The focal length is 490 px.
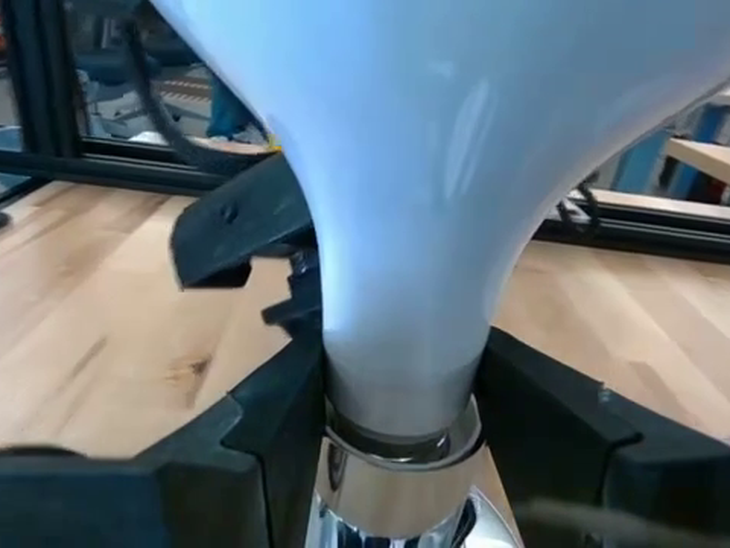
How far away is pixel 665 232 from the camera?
43.6 cm

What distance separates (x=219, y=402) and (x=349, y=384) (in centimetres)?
2.6

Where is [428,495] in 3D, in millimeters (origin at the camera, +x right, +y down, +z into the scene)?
(12, 43, 96)

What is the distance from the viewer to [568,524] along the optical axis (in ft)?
0.223

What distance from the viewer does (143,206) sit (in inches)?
14.73

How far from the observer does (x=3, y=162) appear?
38.7 centimetres

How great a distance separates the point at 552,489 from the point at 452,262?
1.41 inches

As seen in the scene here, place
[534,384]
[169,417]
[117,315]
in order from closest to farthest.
1. [534,384]
2. [169,417]
3. [117,315]

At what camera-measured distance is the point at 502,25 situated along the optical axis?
51mm

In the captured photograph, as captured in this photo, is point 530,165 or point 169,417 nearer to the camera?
point 530,165

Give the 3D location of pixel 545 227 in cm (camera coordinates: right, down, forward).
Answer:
(15.2, -3.9, 42.0)

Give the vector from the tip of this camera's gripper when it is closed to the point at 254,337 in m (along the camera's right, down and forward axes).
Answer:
(-0.065, 0.013, 0.142)

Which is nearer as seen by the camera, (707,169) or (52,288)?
(52,288)

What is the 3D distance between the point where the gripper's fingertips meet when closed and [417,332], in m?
0.030

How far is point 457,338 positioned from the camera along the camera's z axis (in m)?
0.084

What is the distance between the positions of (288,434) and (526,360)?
43 mm

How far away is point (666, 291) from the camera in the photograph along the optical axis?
368mm

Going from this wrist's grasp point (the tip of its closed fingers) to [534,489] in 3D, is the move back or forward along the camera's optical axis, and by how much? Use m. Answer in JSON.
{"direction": "back", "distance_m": 0.031}

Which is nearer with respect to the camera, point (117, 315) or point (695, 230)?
point (117, 315)

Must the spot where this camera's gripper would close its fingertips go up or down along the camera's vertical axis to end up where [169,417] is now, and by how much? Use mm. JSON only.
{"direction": "down", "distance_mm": 38}

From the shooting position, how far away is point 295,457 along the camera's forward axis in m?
0.077

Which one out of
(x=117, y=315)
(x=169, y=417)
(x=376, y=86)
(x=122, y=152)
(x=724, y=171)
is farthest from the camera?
(x=724, y=171)

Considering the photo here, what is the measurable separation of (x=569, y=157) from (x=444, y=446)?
2.31 inches

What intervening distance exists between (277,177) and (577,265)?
1.045ft

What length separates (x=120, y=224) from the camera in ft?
1.122

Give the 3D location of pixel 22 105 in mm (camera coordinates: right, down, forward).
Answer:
(-261, -128, 368)

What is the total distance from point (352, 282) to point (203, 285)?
0.275ft
